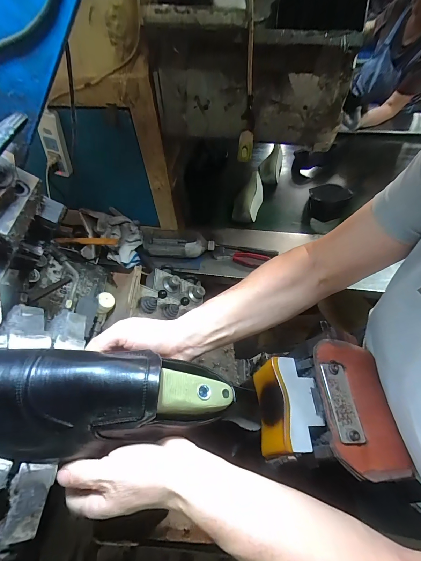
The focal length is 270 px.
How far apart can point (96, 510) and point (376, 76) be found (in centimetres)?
217.6

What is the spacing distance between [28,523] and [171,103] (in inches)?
28.15

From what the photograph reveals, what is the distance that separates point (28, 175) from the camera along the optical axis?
12.64 inches

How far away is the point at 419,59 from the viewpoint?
4.577 ft

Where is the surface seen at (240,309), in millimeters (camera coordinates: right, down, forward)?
(40, 39, 358)

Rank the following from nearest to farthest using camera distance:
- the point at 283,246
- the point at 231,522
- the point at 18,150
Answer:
the point at 231,522, the point at 18,150, the point at 283,246

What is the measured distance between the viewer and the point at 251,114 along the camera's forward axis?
619mm

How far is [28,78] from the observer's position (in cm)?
27.3

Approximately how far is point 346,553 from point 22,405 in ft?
1.01

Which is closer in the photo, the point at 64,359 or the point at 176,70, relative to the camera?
the point at 64,359

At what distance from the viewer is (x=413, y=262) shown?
0.28 metres

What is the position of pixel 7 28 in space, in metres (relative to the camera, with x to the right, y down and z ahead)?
(-0.190, -0.236, 0.256)

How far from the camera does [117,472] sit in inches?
9.49

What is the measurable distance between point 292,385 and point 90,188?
0.82 meters

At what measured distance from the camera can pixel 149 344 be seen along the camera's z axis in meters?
0.31

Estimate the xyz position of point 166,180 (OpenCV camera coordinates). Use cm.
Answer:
(-13.2, -30.1, 81.8)

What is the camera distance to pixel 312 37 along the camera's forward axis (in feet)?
1.68

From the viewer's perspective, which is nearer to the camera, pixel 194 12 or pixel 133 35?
pixel 194 12

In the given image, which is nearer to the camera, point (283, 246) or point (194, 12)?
point (194, 12)

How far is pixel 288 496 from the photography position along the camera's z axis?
272 mm

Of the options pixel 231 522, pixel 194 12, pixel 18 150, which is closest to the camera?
pixel 231 522

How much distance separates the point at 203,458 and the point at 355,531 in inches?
6.05

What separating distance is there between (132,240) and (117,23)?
0.52 meters
